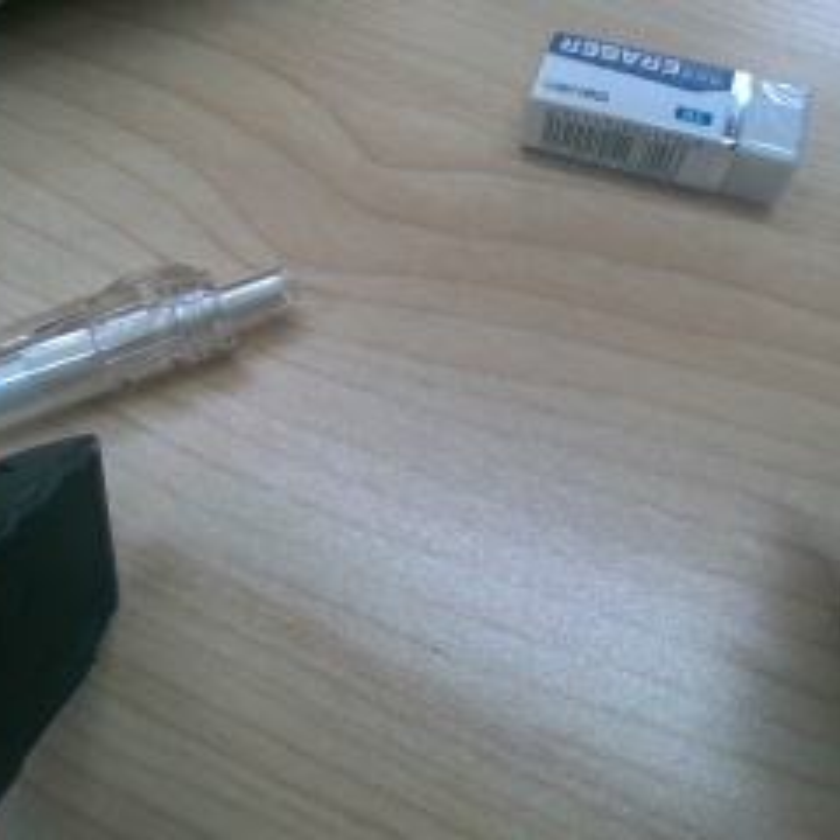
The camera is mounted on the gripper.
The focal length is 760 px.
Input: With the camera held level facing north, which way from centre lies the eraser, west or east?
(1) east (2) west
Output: 1
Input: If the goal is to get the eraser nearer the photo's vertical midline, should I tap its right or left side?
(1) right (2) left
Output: 1
